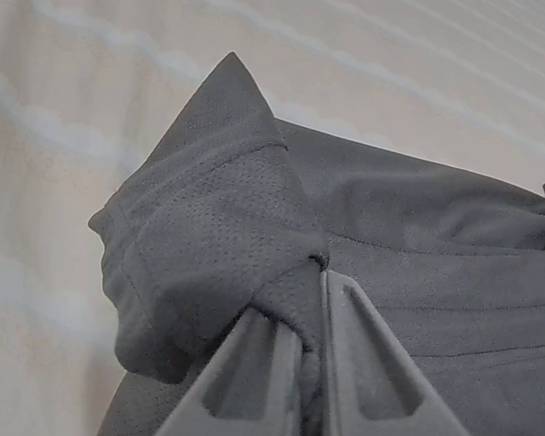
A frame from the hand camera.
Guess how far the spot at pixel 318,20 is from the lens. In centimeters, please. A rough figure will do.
27
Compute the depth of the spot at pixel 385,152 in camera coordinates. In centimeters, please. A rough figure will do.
21
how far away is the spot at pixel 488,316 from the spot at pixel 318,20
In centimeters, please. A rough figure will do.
26
